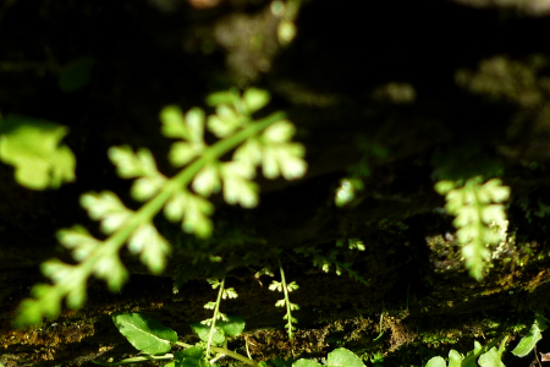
Verify: the point at column 213, row 32 has smaller depth from the camera than the point at column 241, row 284. Answer: Yes.
How far away from the viewer does the small fern sprout at column 170, row 195 sit? Answer: 14.4 centimetres, roughly.
The point at column 274, row 81 from the small fern sprout at column 170, row 195, distance? Answer: It's about 2.9 centimetres.
Do you think the point at column 205, row 337 or the point at column 274, row 81 is closer to the camera? Answer: That would be the point at column 274, row 81.
How far is the point at column 213, row 32 located from the point at column 241, row 284? Answer: Roughly 11.2 centimetres in a straight line.
